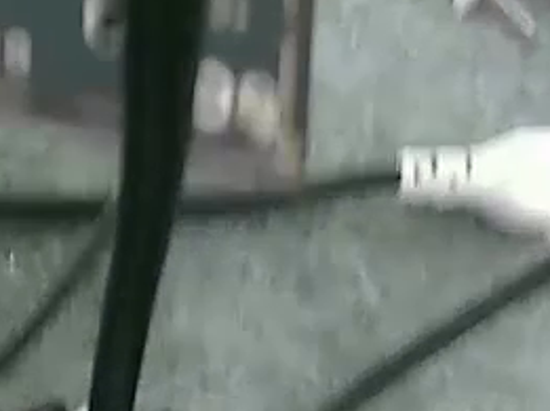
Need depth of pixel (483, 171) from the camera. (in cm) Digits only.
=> 20.7
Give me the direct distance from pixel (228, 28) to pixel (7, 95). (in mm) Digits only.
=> 20
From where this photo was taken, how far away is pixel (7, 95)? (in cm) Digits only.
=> 7.5
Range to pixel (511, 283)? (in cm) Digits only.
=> 21.1
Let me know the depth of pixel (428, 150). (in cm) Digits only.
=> 21.9
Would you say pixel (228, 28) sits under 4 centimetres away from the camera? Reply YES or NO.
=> NO
